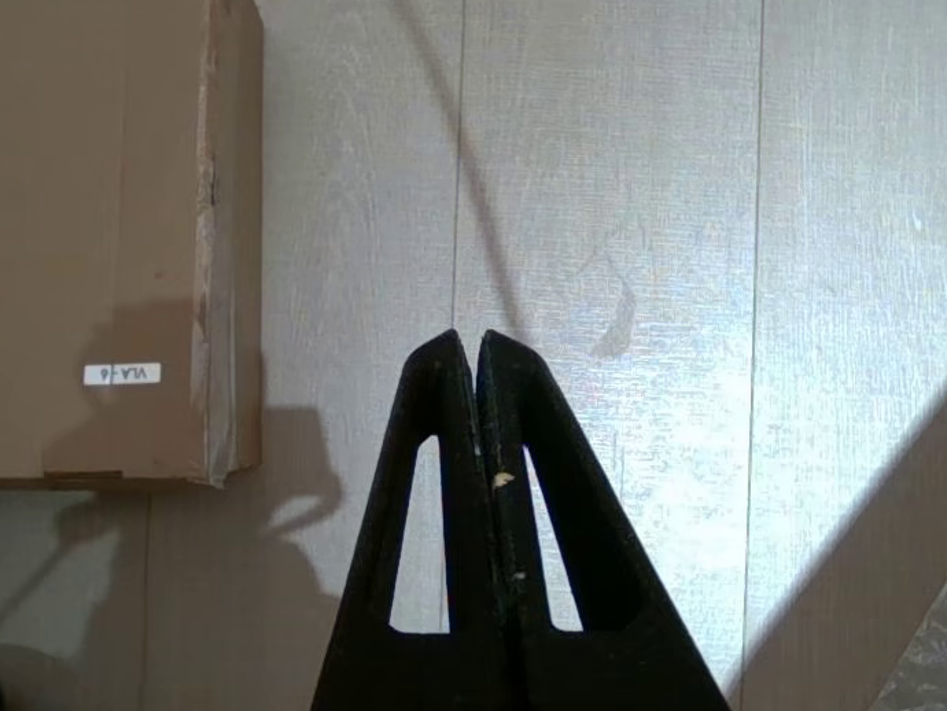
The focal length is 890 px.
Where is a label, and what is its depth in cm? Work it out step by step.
Position in the image: (104, 375)
Opposite edges: (82, 376), (159, 373)
Size in pixels = sqrt((159 - 82)**2 + (376 - 373)**2) = 77 px
True size ~ 4.1 cm
Depth = focal length * true size / size in pixels = 890 * 4.1 / 77 = 47.4 cm
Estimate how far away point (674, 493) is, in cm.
61.2
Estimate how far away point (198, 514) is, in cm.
61.9
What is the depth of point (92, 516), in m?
0.62
